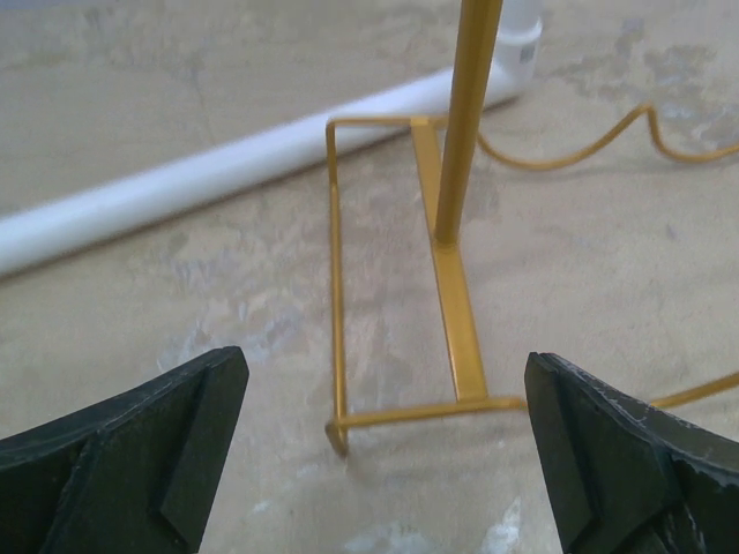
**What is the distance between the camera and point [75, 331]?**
Around 25.0cm.

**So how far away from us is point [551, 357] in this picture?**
That's 13.0cm.

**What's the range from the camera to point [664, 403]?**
Around 20.3cm.

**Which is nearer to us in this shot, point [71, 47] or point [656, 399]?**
Point [656, 399] is nearer the lens.

